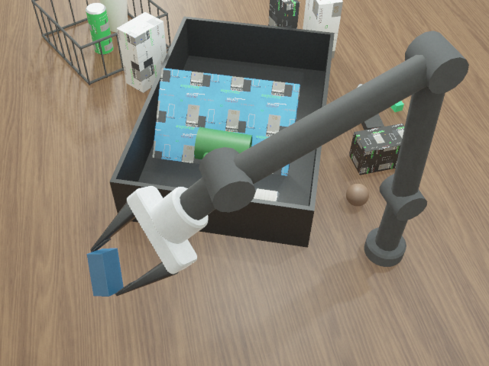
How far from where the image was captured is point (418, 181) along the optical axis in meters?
0.938

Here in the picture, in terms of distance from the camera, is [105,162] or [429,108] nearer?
[429,108]

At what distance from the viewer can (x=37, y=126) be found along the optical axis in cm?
135.9

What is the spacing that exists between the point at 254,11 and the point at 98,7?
1.612ft

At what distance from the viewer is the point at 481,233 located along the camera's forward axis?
116.3cm

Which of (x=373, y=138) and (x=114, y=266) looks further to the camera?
(x=373, y=138)

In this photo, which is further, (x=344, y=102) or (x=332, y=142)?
(x=332, y=142)

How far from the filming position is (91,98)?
1432 mm

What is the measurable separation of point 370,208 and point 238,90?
1.260ft

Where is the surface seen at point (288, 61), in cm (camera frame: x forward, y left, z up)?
(151.5, -12.0, 33.2)

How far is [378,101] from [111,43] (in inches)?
40.07

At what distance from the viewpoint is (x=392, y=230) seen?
3.408 feet

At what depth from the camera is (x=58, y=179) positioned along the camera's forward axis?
4.086 ft

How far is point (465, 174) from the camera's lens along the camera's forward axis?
1.275 metres

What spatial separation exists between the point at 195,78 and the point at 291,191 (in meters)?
0.325

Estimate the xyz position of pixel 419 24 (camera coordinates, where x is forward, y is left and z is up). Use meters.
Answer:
(1.687, -0.530, 0.483)

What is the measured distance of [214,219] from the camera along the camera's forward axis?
3.659ft
